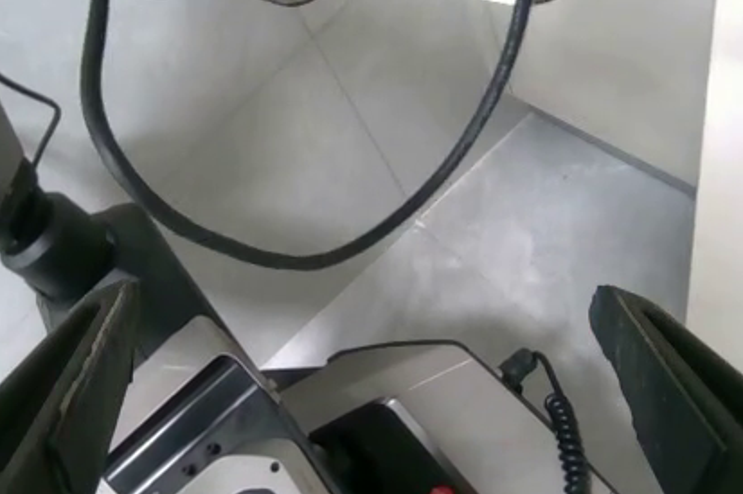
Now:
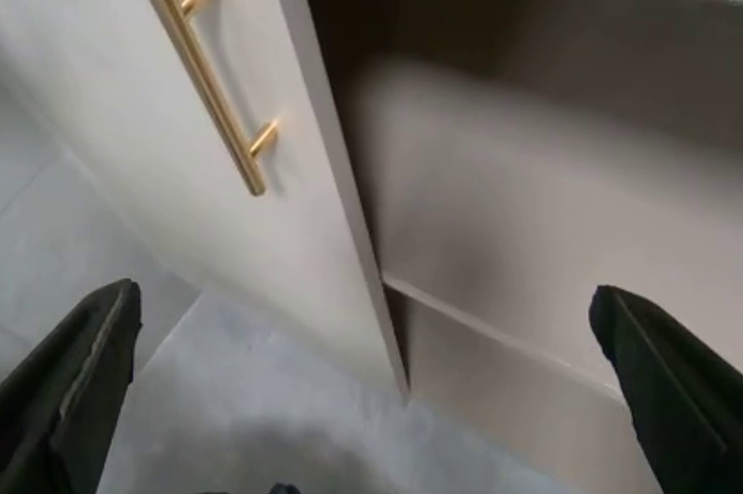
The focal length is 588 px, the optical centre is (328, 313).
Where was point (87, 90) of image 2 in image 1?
out of view
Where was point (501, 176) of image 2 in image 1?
out of view
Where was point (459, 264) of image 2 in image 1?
out of view
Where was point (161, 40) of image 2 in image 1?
out of view
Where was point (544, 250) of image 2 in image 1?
out of view
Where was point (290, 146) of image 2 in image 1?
out of view
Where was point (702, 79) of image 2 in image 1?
out of view
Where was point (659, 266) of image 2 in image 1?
out of view
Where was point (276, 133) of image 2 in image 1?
out of view
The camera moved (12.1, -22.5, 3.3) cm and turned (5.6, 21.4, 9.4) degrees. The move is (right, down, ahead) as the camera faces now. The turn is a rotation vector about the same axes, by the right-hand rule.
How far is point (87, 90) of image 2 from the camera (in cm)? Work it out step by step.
Same point in image 1: out of view, so can't triangulate
Depth ≈ 40.6 cm
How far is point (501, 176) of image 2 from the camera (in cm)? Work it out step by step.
Same point in image 1: out of view, so can't triangulate
Depth ≈ 50.5 cm
